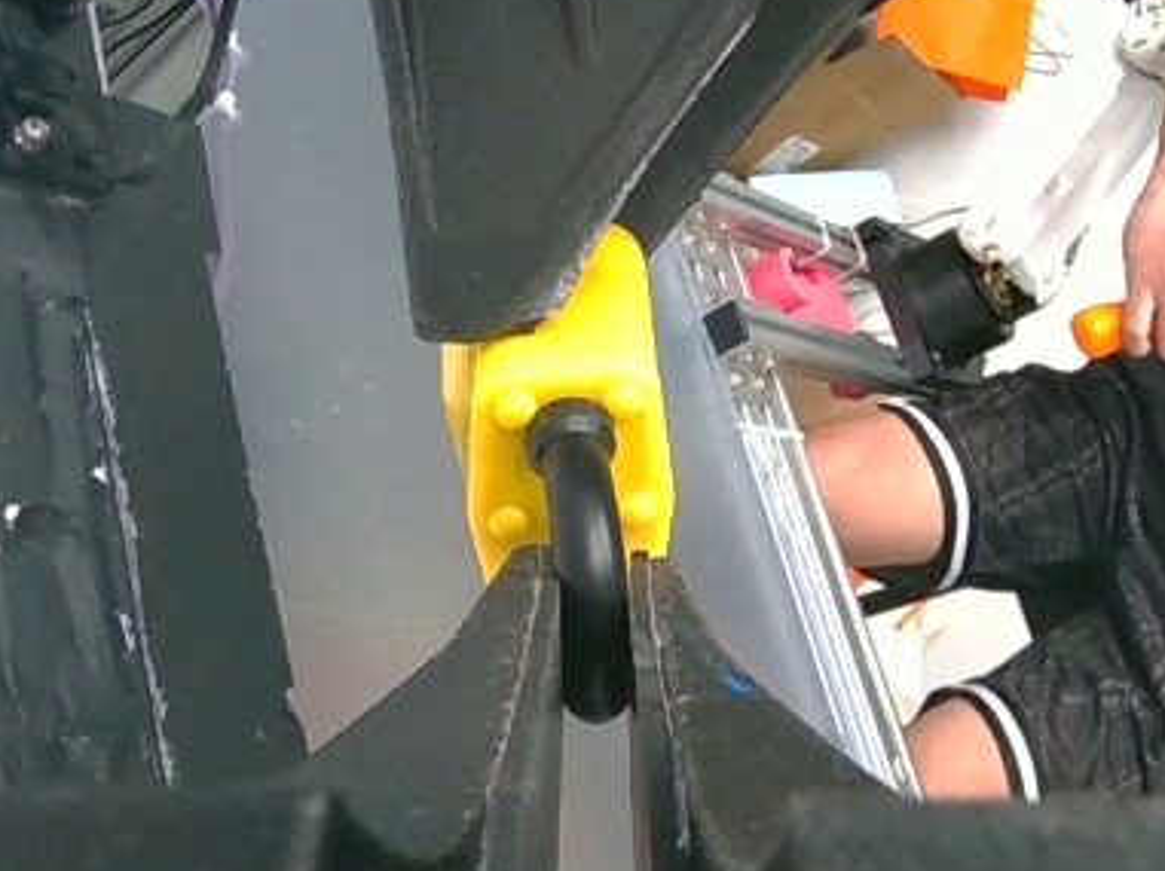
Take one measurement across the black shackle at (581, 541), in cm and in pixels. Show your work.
Actual size ≈ 3.7 cm
Endpoints: (567, 401), (600, 723)
Apparent size = sqrt((600 - 567)^2 + (723 - 401)^2) = 324 px
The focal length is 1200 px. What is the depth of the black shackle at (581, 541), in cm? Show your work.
Distance = focal length * actual size / apparent size = 1200 * 3.7 / 324 = 13.7 cm
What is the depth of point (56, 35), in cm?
45.9
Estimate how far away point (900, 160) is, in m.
2.303
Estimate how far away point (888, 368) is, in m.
0.955
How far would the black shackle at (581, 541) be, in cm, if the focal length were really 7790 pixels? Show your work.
Distance = focal length * actual size / apparent size = 7790 * 3.7 / 324 = 89.0 cm
